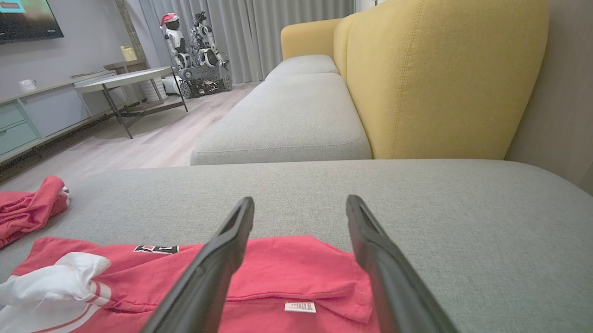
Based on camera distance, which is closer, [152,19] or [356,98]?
[356,98]

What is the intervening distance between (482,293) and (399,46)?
48.6cm

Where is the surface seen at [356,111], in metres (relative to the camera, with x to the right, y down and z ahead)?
(0.230, -0.286, 0.882)

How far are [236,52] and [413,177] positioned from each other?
12.696ft

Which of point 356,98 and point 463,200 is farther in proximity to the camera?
point 356,98

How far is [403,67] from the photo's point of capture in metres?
0.484

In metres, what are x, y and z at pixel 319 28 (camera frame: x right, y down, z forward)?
(0.249, -1.712, 2.468)

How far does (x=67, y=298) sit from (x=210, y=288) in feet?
0.898

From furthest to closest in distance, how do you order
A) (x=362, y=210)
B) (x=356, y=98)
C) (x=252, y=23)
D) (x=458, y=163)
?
1. (x=252, y=23)
2. (x=356, y=98)
3. (x=458, y=163)
4. (x=362, y=210)

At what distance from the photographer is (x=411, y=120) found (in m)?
0.528

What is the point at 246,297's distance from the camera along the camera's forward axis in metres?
0.220

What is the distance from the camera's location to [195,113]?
2.388 m

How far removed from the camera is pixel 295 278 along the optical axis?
9.12 inches

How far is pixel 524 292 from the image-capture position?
212mm

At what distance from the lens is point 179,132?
1.917m

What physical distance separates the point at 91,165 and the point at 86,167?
0.105ft

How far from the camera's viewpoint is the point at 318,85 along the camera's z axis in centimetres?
114.5

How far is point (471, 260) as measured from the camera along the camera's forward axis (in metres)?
0.246

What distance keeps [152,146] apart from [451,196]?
6.392ft

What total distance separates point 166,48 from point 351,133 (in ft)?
13.600

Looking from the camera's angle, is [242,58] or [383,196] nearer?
[383,196]

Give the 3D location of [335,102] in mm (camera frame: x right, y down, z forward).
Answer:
(150, -322, 889)

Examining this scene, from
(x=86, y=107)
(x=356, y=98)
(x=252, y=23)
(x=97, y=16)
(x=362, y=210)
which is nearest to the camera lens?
(x=362, y=210)
